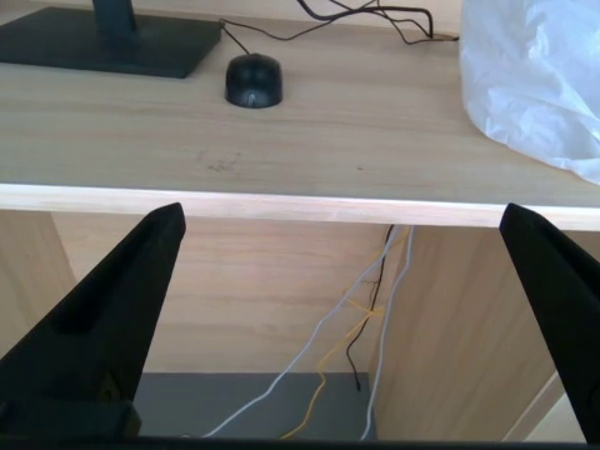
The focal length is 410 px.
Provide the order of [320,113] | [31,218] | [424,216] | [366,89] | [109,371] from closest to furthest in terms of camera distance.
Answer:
1. [109,371]
2. [424,216]
3. [320,113]
4. [366,89]
5. [31,218]

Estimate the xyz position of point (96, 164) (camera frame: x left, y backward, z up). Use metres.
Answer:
(0.137, -0.281, 0.041)

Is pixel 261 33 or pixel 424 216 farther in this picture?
pixel 261 33

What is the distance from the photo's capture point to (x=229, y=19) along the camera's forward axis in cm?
59.7

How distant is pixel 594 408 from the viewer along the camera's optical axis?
0.271ft

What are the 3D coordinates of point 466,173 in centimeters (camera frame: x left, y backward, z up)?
(-11.8, -29.0, 3.7)

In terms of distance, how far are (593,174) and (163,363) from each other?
106.9 cm

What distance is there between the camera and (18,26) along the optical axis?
1.507 ft

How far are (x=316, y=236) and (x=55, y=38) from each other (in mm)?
544

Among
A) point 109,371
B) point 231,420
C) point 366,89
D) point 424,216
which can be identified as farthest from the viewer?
point 231,420

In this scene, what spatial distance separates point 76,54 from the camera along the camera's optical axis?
0.417 meters

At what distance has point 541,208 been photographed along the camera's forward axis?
0.255 m

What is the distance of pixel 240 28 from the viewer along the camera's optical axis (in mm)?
564

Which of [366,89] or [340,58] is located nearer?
[366,89]

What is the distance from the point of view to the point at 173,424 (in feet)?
3.242

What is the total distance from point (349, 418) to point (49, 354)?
3.434ft

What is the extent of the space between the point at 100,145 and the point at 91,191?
0.184ft

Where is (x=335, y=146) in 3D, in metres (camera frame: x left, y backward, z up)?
(-0.026, -0.317, 0.060)

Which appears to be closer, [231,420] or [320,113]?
[320,113]

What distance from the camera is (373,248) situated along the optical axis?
2.834 ft

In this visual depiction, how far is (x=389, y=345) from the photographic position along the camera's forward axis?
0.928m

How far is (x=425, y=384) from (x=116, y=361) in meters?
0.741

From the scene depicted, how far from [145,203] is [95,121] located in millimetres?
112
